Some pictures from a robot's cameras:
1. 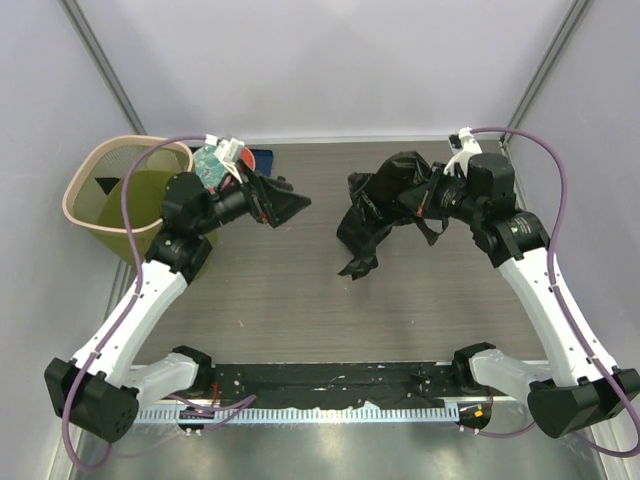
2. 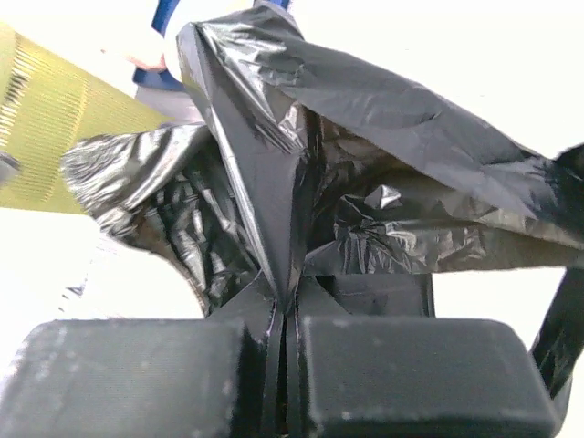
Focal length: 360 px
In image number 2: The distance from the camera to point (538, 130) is 36 centimeters.
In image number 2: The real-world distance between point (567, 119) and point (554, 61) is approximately 6 centimeters.
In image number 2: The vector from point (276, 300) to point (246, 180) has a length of 4 centimeters.
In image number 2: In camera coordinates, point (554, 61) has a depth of 37 centimeters.
